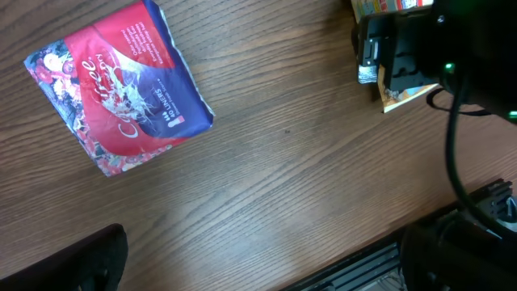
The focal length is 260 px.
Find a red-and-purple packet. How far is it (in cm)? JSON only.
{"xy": [111, 76], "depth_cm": 23.0}
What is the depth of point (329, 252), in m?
0.43
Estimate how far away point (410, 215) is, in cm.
45.2
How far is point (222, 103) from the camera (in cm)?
32.0
